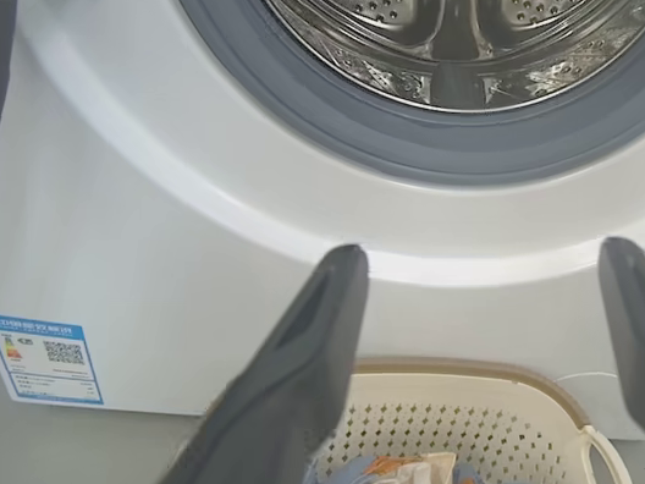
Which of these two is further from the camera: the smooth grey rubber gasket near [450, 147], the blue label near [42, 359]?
the blue label
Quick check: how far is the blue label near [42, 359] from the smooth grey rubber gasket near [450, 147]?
32.7 cm
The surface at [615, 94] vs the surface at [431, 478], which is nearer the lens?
the surface at [615, 94]
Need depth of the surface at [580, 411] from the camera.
43.2 cm
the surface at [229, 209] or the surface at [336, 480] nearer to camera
the surface at [229, 209]
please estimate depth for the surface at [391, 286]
41.9 cm
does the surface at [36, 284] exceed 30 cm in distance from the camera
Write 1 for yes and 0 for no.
1
